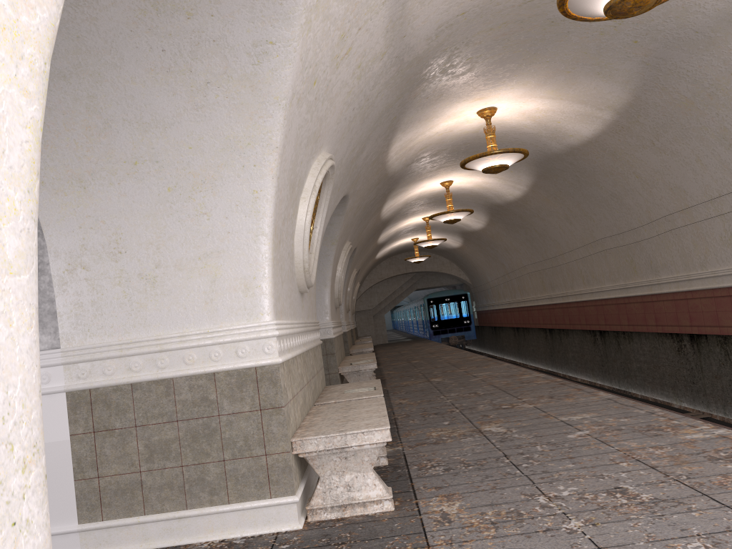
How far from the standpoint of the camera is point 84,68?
10.8 ft

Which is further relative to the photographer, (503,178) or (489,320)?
(489,320)

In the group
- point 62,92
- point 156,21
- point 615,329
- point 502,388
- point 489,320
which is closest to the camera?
point 156,21

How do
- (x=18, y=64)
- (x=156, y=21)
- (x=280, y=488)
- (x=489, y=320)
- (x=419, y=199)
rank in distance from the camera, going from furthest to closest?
1. (x=489, y=320)
2. (x=419, y=199)
3. (x=280, y=488)
4. (x=156, y=21)
5. (x=18, y=64)

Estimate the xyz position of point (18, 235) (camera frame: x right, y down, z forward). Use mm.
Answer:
(-577, -65, 1054)

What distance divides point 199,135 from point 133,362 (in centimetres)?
140

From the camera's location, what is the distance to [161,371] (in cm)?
380

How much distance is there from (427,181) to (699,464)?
1015 cm

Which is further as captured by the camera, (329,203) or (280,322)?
(329,203)

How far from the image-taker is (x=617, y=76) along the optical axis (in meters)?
7.80

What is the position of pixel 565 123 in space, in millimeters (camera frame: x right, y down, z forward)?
(3057, -2313, 9700)

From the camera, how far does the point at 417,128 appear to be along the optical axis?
352 inches

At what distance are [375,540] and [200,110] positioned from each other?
2.52 m

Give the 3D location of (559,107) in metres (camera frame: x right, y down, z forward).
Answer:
(2.80, -2.42, 9.19)

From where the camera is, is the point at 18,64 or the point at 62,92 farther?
the point at 62,92

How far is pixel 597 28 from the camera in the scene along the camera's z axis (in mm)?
6819

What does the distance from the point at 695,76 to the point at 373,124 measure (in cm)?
366

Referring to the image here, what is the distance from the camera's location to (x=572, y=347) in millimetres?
16271

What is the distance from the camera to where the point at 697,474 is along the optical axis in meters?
3.75

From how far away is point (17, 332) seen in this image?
3.39 ft

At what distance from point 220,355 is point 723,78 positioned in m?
6.19

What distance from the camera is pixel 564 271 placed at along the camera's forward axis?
15612 mm

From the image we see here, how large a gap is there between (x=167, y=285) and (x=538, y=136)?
8.20 metres
